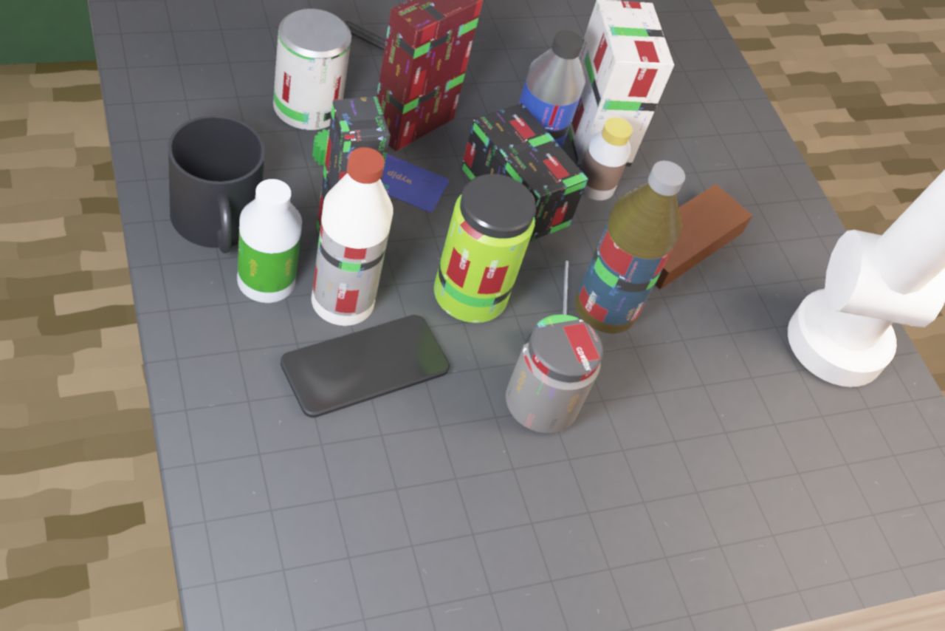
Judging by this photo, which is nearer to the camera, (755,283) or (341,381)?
(341,381)

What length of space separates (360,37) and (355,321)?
0.41m

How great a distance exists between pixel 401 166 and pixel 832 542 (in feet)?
1.90

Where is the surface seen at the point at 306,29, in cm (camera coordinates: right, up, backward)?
(-17.0, 29.2, -118.3)

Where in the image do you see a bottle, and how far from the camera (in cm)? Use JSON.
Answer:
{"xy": [606, 159], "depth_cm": 122.3}

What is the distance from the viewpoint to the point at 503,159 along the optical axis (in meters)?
1.18

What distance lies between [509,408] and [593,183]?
304 mm

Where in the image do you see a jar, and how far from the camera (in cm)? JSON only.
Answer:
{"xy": [484, 247], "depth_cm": 104.4}

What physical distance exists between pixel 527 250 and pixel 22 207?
1131 millimetres

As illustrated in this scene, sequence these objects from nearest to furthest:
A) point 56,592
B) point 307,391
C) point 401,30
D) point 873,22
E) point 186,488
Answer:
point 186,488
point 307,391
point 401,30
point 56,592
point 873,22

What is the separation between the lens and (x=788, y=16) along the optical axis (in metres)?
2.73

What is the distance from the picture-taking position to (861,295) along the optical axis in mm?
1087

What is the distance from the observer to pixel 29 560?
1.62 metres

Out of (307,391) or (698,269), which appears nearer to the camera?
(307,391)

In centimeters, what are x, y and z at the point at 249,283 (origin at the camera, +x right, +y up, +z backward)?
(-21.0, 3.0, -109.0)

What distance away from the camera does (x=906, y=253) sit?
103.9 centimetres

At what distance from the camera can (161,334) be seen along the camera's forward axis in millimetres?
1064

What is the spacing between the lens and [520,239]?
3.441 feet

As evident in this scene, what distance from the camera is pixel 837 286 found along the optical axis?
112.4 centimetres
